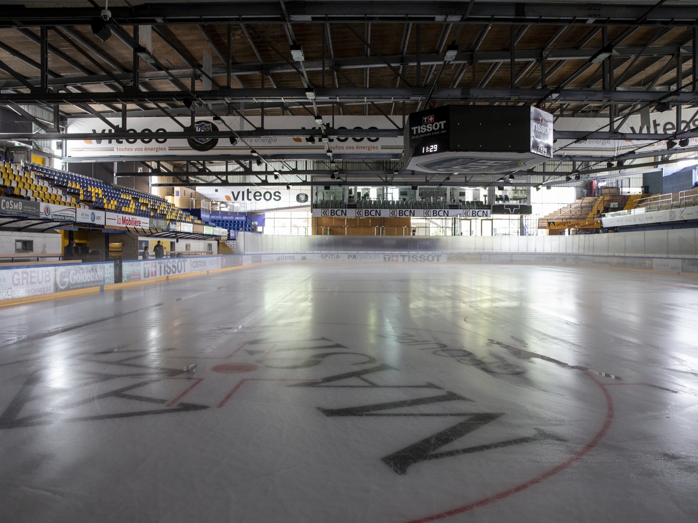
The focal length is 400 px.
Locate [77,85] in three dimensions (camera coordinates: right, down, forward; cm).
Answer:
(-997, -649, 1469)

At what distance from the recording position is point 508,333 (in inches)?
251

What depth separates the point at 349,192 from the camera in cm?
3228

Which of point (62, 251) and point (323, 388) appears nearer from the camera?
point (323, 388)

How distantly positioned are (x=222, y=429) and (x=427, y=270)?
24.5 metres

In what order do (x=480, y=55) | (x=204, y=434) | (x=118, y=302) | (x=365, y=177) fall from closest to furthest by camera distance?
(x=204, y=434) → (x=118, y=302) → (x=480, y=55) → (x=365, y=177)

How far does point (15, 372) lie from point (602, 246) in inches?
1457

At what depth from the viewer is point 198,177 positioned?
122ft

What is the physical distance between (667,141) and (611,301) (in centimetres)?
909

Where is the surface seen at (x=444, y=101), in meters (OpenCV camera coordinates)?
(4.23, -7.15, 17.64)

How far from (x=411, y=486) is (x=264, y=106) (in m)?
15.8

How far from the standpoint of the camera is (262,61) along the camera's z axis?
43.2 ft

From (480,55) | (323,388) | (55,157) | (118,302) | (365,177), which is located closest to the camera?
(323,388)

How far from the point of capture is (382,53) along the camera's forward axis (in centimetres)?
1316

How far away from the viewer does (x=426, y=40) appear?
12.5 m

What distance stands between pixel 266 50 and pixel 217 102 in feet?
8.42

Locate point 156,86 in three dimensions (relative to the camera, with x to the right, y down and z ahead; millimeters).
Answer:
(-7501, -6829, 15511)

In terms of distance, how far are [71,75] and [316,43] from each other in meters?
9.23

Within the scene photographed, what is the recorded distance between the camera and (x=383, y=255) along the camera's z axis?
37.6 m

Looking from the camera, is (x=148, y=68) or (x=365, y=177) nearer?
(x=148, y=68)

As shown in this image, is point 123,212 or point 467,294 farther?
point 123,212

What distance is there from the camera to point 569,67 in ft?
48.0

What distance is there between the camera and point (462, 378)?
4.12 metres
